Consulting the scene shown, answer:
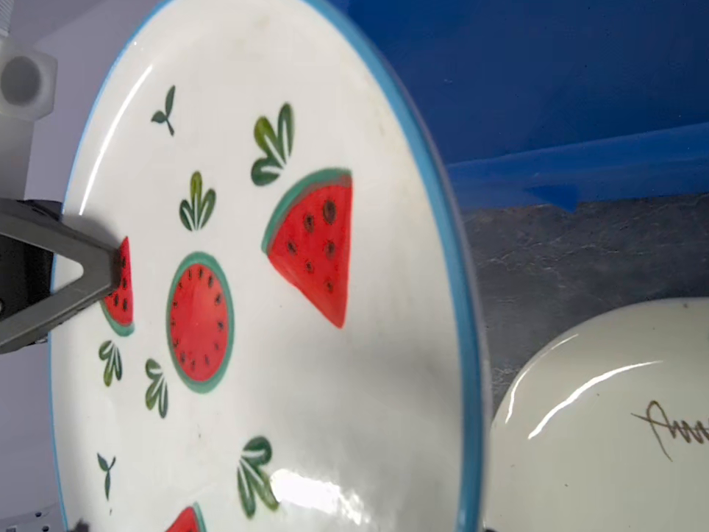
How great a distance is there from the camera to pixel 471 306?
7.6cm

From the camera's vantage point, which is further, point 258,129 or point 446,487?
point 258,129

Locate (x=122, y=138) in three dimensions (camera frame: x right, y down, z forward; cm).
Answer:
(-8.8, -4.5, 17.7)

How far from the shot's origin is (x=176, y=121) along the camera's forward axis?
0.154 metres

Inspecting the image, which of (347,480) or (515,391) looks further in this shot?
(515,391)

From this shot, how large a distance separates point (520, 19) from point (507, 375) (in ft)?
0.736

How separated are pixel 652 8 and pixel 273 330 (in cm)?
29.6

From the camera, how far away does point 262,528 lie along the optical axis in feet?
0.401

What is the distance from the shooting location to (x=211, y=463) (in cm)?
13.9

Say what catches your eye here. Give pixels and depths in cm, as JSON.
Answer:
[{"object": "plate", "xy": [252, 347], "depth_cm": 13.2}]

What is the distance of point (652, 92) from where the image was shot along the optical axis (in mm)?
297

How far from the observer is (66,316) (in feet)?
0.636

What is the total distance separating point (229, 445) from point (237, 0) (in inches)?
4.35

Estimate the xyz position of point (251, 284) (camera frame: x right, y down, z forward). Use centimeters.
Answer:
(-2.9, 0.5, 13.2)

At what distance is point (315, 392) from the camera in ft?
0.378

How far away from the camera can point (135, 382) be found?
173 mm

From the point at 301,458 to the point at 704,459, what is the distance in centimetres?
20.5

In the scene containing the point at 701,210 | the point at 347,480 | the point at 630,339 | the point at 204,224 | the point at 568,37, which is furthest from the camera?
the point at 568,37
